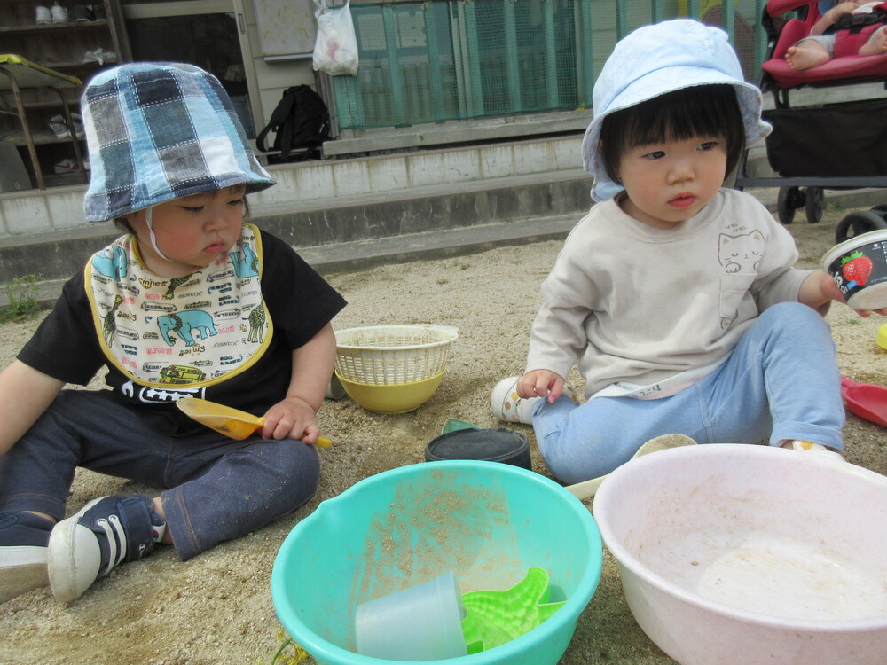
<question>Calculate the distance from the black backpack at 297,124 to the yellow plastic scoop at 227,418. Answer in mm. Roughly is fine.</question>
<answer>2489 millimeters</answer>
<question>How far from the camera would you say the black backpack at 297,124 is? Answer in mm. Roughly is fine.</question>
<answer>3390 millimeters</answer>
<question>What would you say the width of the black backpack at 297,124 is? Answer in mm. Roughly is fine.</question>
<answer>286 millimeters</answer>
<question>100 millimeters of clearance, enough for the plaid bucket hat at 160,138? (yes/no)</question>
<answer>no</answer>
